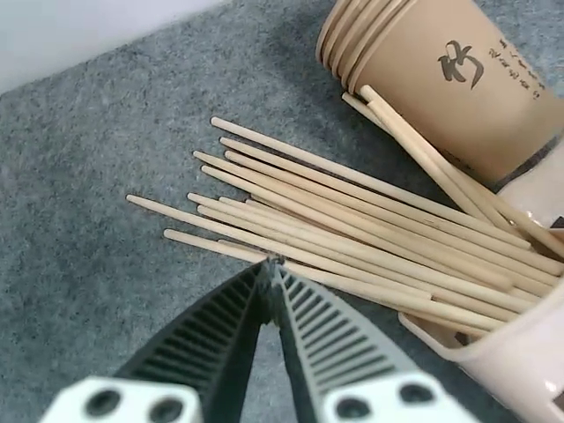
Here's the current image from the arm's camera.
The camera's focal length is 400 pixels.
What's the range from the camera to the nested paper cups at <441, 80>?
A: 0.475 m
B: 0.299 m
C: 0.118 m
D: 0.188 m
D
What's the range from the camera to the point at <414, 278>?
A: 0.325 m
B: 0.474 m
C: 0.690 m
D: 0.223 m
D
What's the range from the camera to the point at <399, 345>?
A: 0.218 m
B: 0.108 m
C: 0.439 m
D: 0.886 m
A
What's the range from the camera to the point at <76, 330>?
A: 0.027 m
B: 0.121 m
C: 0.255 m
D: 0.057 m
C
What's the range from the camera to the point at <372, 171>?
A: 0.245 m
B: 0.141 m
A
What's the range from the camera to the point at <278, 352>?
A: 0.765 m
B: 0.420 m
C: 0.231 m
C
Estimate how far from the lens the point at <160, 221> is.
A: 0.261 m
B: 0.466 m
A
